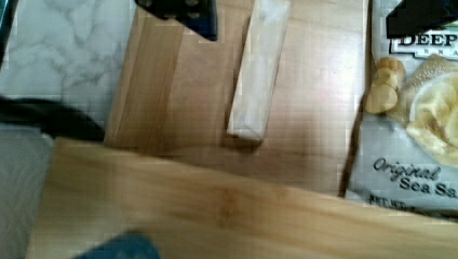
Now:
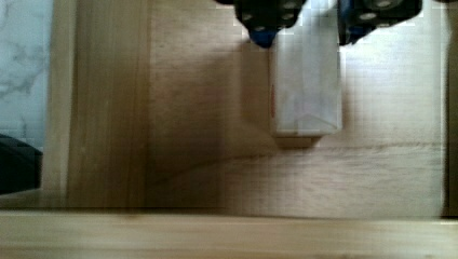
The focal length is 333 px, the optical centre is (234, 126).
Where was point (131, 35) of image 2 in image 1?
[162, 63]
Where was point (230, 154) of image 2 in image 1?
[210, 142]
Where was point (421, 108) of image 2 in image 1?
[335, 134]
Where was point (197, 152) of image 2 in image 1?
[190, 137]
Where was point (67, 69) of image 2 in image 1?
[126, 81]
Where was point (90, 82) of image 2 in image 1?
[135, 88]
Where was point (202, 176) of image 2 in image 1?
[191, 152]
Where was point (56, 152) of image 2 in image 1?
[115, 119]
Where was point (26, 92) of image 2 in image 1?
[95, 83]
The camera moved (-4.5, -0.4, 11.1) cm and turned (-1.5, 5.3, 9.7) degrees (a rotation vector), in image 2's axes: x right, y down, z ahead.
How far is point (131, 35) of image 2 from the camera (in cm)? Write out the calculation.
Same point in image 1: (162, 63)
Lens distortion: small
Corrected for the turn = (162, 63) rotated by (1.5, -5.3, -9.7) degrees = (118, 68)
Disparity in y = 68 - 35 = 33 px
Pixels from centre = 68 - 126 = -58 px
Depth = (focal length · move down - pixels from centre · move ahead) / disparity = (333 · (-0.4) - (-58) · 11.1) / 33 = (-133.2 - (-643.8)) / 33 = 510.6 / 33 = 15.5 cm
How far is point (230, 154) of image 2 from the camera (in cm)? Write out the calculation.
Same point in image 1: (210, 142)
Lens distortion: small
Corrected for the turn = (210, 142) rotated by (1.5, -5.3, -9.7) degrees = (181, 140)
Disparity in x = 181 - 230 = -49 px
Pixels from centre = 181 - 234 = -53 px
Depth = (focal length · move right - pixels from centre · move ahead) / disparity = (333 · (-4.5) - (-53) · 11.1) / (-49) = (-1498.5 - (-588.3)) / (-49) = -910.2 / (-49) = 18.6 cm
